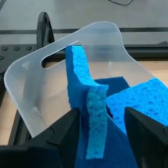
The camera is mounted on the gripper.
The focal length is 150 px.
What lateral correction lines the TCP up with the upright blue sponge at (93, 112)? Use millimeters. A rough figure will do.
6 left

